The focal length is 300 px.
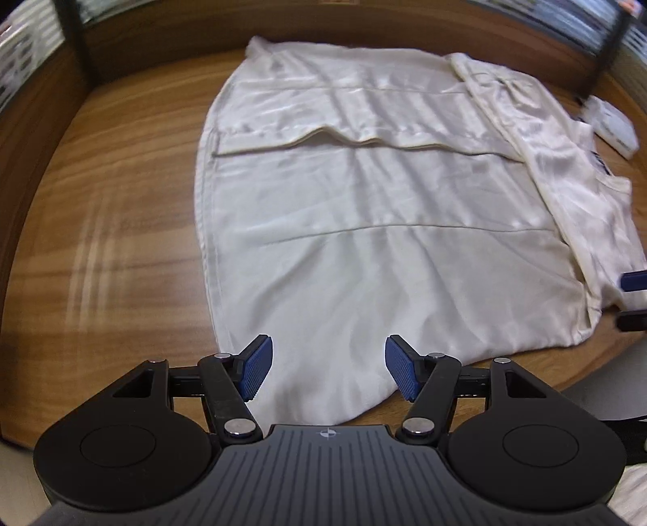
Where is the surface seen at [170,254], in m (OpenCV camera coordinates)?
(-0.141, -0.012, 0.238)

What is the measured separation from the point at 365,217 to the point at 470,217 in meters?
0.11

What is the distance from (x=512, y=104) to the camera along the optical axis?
0.38 metres

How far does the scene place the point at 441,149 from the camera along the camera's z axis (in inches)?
12.22

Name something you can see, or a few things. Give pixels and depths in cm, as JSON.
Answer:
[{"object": "white shirt", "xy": [364, 227], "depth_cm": 26.1}, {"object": "wooden counter", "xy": [121, 202], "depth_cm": 25.7}]

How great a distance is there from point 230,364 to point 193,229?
18.9 centimetres

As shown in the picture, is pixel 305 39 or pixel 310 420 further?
pixel 305 39

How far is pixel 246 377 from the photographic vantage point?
3.92 inches

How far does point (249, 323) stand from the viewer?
218 millimetres

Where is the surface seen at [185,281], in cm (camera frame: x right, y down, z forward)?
(-12.0, 1.1, 22.9)

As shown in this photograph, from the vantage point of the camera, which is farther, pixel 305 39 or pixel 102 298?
pixel 305 39

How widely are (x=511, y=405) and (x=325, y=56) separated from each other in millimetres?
494

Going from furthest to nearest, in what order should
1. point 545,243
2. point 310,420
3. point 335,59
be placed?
point 335,59 → point 545,243 → point 310,420

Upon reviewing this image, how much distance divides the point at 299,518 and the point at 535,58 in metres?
0.81

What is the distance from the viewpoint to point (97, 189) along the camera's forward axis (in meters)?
0.26

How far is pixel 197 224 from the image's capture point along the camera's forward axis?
251 millimetres

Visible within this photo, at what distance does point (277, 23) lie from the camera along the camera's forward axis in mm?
376

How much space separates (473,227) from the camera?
27.0 cm
